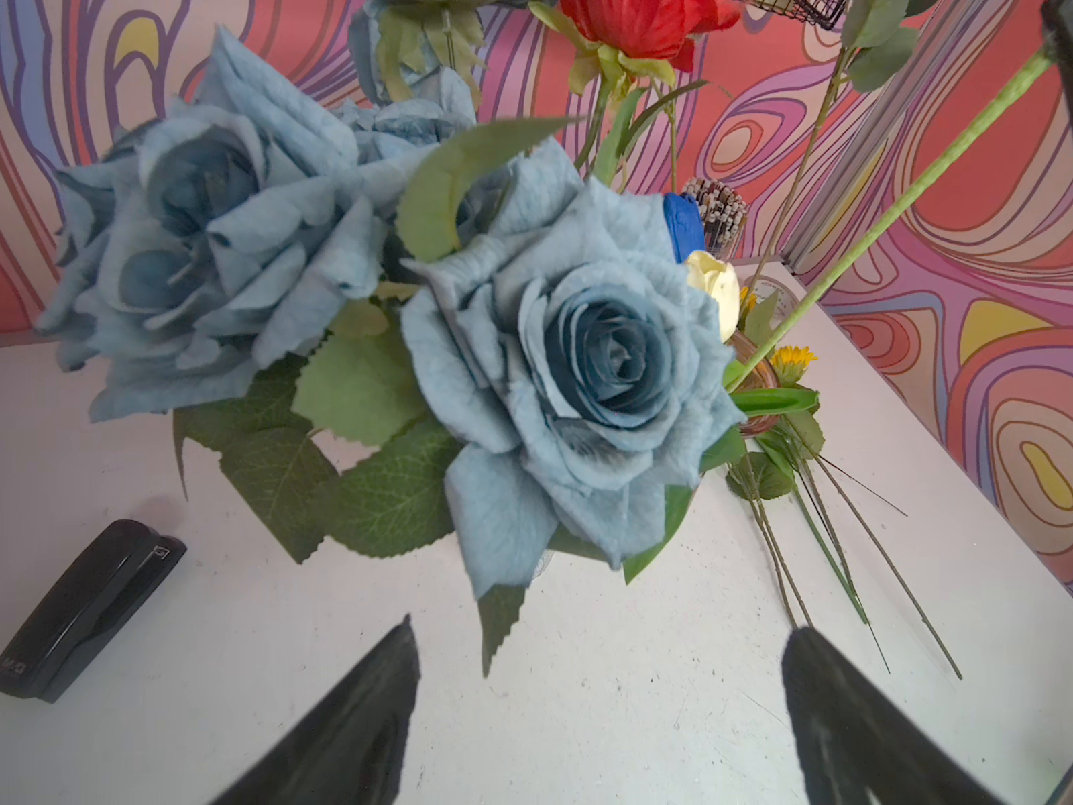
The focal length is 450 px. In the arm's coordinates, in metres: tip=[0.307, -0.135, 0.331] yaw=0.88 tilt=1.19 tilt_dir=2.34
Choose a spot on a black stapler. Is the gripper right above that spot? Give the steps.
Black stapler: pixel (128, 560)
Spot straight below the gripper: (480, 760)
Gap right in the picture ≈ -0.257 m
Gap up in the picture ≈ 0.096 m
Picture right, in the arm's axes = (cos(yaw), sin(yaw)) = (cos(0.88), sin(0.88)) = (0.637, 0.771)
Picture up, in the arm's axes = (-sin(yaw), cos(yaw)) = (-0.771, 0.637)
Move = gap right * picture right + gap up * picture up = -0.257 * (0.637, 0.771) + 0.096 * (-0.771, 0.637) = (-0.238, -0.137) m
Goal = tip + move = (0.307, -0.135) + (-0.238, -0.137) = (0.069, -0.272) m
Length of the move = sqrt((-0.238)^2 + (-0.137)^2) = 0.275 m
Lined up (within 0.02 m)? 0.275 >= 0.02, so no
